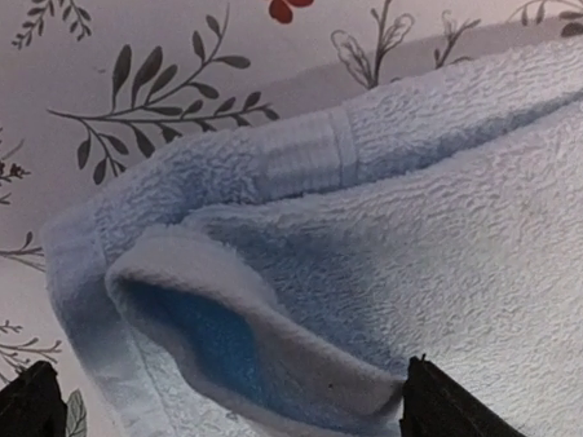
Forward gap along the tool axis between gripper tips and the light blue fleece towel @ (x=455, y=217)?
1.7 centimetres
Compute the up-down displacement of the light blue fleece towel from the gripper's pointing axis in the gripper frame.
up by 3.6 centimetres
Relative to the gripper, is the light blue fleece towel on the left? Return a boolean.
false
